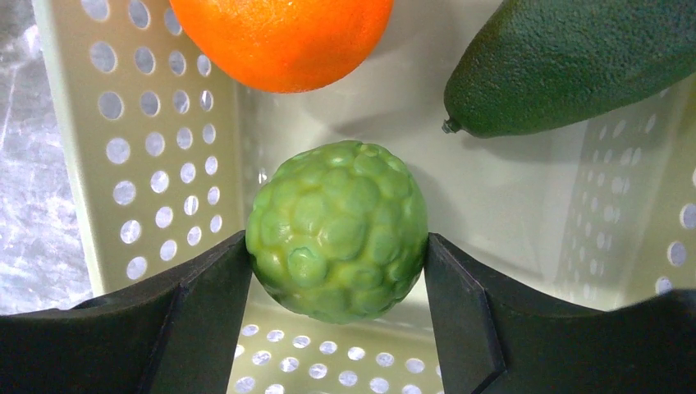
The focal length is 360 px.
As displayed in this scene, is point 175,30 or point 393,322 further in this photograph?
point 393,322

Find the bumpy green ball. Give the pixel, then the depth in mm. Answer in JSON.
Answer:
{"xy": [336, 226], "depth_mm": 112}

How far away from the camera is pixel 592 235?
0.158m

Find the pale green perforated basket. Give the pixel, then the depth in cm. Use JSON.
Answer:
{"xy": [157, 164], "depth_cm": 13.5}

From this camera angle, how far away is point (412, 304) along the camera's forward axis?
0.190 m

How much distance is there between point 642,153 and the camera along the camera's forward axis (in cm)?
14.5

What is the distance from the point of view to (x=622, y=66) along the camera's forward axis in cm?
9.5

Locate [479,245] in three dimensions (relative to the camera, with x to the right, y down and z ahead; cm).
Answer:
(6.1, 2.4, 17.2)

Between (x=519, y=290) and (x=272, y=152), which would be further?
(x=272, y=152)

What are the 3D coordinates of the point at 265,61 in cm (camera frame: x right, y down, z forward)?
(-2.7, -4.0, 10.8)

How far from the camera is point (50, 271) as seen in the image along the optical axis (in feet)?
0.827

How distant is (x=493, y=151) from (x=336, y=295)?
9.5cm

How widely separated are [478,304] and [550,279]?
4.21 inches

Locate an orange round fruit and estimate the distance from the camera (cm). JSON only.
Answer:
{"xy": [282, 37], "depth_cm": 10.1}

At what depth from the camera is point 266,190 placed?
12.8cm

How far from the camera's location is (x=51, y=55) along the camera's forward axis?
3.89 inches

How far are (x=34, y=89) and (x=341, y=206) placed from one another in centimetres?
21.9

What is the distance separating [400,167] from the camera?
134 millimetres

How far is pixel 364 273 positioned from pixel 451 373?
4.0cm

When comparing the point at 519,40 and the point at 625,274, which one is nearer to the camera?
the point at 519,40

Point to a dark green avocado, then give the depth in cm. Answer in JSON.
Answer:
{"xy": [567, 61], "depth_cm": 9.9}
